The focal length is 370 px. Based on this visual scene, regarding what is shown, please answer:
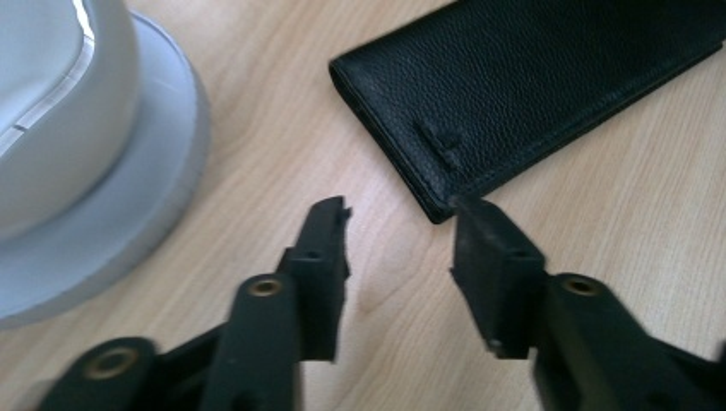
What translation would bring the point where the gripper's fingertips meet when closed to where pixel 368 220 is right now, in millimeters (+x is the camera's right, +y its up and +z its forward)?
(-7, 1, 52)

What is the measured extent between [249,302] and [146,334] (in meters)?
0.111

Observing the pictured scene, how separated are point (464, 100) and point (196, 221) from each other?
0.134m

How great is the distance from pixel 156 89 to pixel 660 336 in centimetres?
24.3

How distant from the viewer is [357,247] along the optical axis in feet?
0.528

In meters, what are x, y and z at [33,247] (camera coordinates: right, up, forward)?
(-0.134, -0.017, 0.150)

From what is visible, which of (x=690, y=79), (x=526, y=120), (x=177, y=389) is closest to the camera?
(x=177, y=389)

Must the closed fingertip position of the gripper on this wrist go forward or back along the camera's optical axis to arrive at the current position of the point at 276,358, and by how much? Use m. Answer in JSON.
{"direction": "back", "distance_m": 0.058}

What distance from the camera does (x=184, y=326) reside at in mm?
150

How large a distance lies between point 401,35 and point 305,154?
0.076 m

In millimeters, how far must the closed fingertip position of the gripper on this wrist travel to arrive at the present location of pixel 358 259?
49

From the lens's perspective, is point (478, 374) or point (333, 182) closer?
point (478, 374)

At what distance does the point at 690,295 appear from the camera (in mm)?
150

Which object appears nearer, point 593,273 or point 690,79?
point 593,273

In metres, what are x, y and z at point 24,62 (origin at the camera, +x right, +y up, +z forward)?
(-0.152, 0.064, 0.166)

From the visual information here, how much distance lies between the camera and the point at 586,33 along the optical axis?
184 millimetres

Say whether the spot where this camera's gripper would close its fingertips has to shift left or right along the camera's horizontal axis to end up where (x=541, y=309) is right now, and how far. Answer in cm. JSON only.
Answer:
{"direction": "right", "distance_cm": 2.6}

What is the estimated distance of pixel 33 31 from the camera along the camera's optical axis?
0.526 ft

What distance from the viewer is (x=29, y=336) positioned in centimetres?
15.0

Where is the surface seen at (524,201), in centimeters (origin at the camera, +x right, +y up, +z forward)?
(7.3, 0.2, 16.7)

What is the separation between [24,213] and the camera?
0.113 m

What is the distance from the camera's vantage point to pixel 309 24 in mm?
207

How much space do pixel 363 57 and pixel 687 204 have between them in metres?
0.161

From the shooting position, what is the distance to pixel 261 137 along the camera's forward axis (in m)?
0.182

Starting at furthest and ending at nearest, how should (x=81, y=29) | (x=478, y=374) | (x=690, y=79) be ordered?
(x=690, y=79) → (x=478, y=374) → (x=81, y=29)

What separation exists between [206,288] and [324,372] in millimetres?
60

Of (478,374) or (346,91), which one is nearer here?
(478,374)
